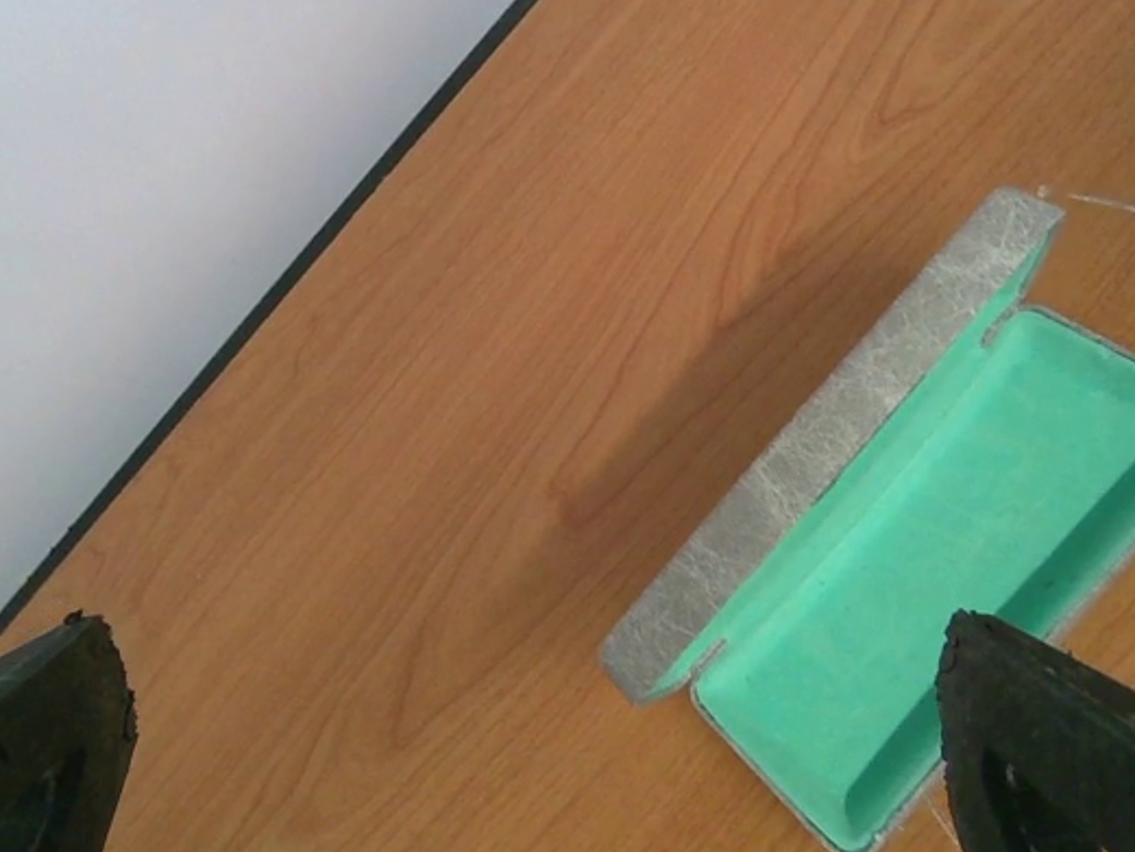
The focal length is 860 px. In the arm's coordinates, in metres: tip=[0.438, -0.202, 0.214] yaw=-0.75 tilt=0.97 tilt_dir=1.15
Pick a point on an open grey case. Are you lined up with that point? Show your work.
Open grey case: at (850, 423)
Spot straight below the gripper: (816, 742)
Error right in the picture ≈ 0.031 m
Error up in the picture ≈ 0.068 m
Picture right, in the arm's axes = (cos(yaw), sin(yaw)) = (cos(-0.75), sin(-0.75)) = (0.732, -0.682)
Picture up, in the arm's axes = (-sin(yaw), cos(yaw)) = (0.682, 0.732)
Move = error right × picture right + error up × picture up = 0.031 × (0.732, -0.682) + 0.068 × (0.682, 0.732) = (0.069, 0.029) m
New position = tip + move = (0.438, -0.202) + (0.069, 0.029) = (0.507, -0.173) m
Length of the move = √(0.069² + 0.029²) = 0.075 m
Lined up (within 0.02 m)? 0.075 ≥ 0.02, so no
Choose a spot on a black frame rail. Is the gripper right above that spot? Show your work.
Black frame rail: at (380, 168)
Spot straight below the gripper: (816, 742)
Error right in the picture ≈ -0.186 m
Error up in the picture ≈ 0.291 m
Picture right, in the arm's axes = (cos(yaw), sin(yaw)) = (cos(-0.75), sin(-0.75)) = (0.732, -0.682)
Picture up, in the arm's axes = (-sin(yaw), cos(yaw)) = (0.682, 0.732)
Move = error right × picture right + error up × picture up = -0.186 × (0.732, -0.682) + 0.291 × (0.682, 0.732) = (0.062, 0.340) m
New position = tip + move = (0.438, -0.202) + (0.062, 0.340) = (0.500, 0.138) m
Length of the move = √(0.062² + 0.340²) = 0.346 m
Lined up (within 0.02 m)? 0.346 ≥ 0.02, so no
